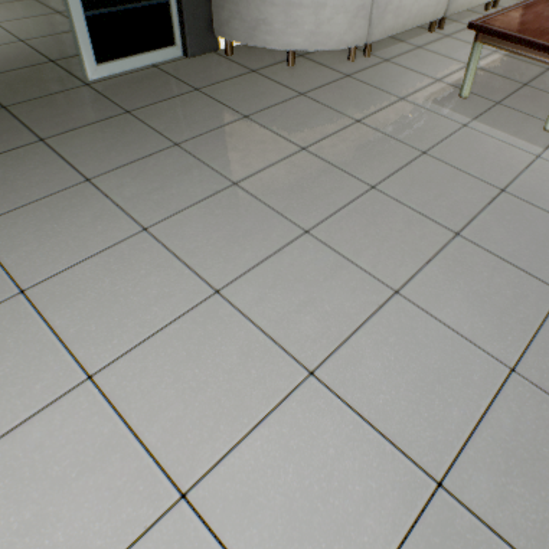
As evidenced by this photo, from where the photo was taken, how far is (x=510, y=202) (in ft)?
7.31

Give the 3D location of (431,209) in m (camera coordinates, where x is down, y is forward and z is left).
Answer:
(-0.33, 2.19, -0.79)

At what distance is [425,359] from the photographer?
163 centimetres

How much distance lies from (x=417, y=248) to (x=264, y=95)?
165 centimetres

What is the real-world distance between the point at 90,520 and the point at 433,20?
4321 mm

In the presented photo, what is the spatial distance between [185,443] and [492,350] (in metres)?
1.07

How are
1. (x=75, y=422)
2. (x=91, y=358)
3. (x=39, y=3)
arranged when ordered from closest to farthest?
(x=75, y=422), (x=91, y=358), (x=39, y=3)

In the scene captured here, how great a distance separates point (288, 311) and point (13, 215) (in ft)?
4.33

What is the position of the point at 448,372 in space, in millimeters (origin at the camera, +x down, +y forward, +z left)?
(330, 1598, -609)

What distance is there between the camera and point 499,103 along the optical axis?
300 centimetres

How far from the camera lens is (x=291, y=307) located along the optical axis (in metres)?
1.80

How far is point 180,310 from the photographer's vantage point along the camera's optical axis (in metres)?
1.80

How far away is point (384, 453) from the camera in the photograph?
143cm

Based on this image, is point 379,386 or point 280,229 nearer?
point 379,386

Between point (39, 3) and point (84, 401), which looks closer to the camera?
point (84, 401)

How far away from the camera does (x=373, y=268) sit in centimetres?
193

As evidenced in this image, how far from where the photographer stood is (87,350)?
1700mm

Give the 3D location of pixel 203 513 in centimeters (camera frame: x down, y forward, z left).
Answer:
(61, 135, 17)

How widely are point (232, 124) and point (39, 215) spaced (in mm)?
1151

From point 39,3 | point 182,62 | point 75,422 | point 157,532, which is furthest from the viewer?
point 39,3

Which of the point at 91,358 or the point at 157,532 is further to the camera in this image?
the point at 91,358

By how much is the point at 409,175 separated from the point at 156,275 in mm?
1392

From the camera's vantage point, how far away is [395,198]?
2.25 m
